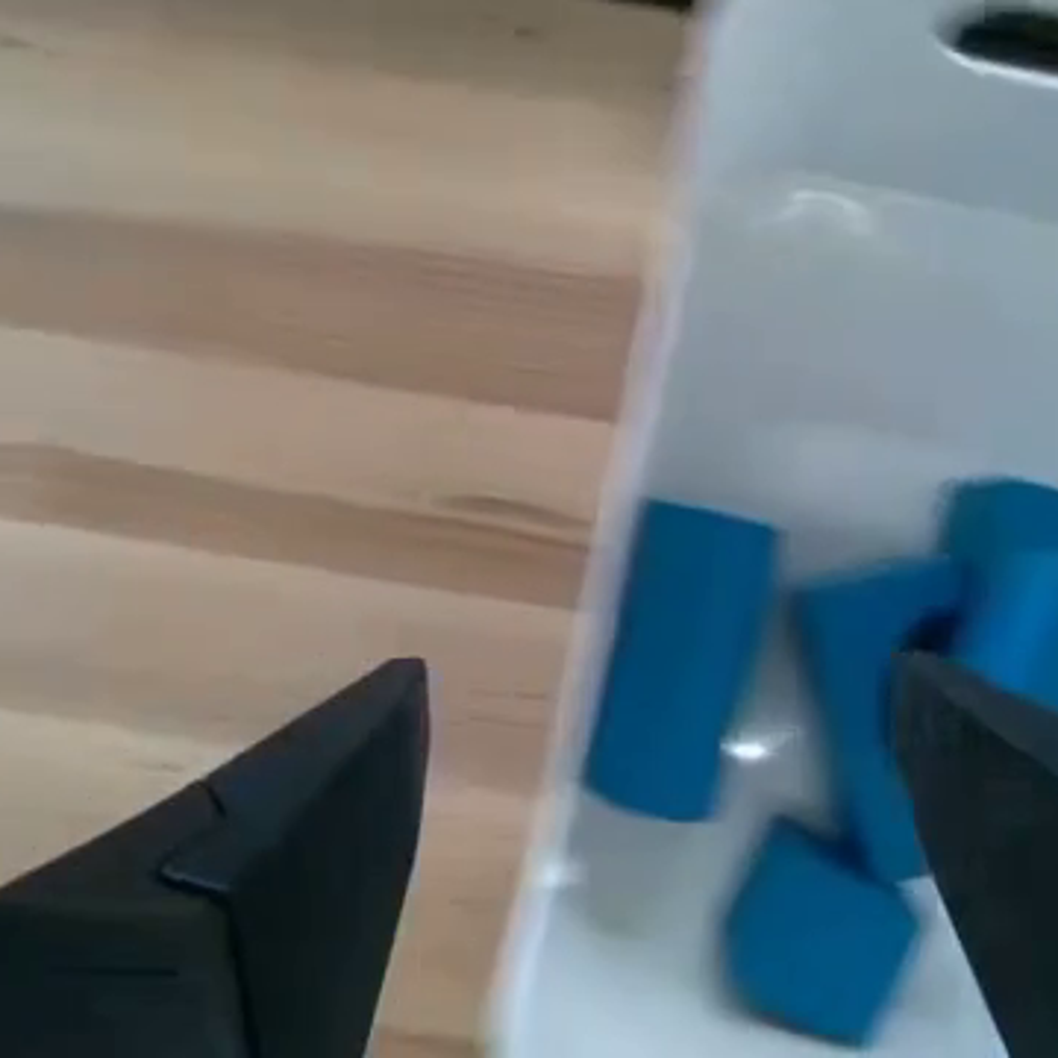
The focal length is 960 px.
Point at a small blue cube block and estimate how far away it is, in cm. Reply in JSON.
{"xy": [818, 924], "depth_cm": 18.9}
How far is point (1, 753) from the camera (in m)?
0.222
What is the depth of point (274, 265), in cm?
22.3
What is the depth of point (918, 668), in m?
0.100
